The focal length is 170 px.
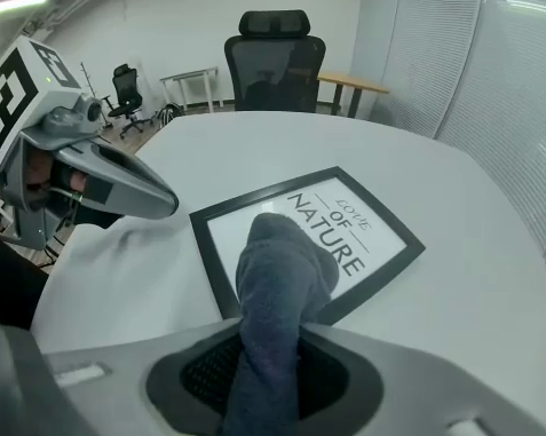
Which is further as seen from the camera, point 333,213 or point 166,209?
point 333,213

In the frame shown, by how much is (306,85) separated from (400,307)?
1065 millimetres

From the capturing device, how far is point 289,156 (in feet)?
0.882

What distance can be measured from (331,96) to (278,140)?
134.19 inches

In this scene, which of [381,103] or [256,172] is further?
[381,103]

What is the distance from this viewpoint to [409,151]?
32.5cm

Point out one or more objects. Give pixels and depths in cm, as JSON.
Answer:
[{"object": "cloth", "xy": [279, 290], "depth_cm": 8.3}]

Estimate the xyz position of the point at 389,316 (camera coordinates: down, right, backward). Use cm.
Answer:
(8.2, 10.1, -11.9)

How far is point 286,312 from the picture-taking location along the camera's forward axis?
0.251ft

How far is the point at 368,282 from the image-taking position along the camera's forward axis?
0.131m

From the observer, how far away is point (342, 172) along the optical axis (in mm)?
228

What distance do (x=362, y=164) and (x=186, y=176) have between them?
0.274 m

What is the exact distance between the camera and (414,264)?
0.151 m

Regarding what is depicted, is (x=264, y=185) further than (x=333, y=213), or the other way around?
(x=264, y=185)

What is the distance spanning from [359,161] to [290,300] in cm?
26.9

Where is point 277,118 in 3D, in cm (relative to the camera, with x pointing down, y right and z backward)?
(-23.6, 1.3, -38.5)

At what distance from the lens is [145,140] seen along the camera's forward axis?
2.260 m

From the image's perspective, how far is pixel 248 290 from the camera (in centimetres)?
9.0
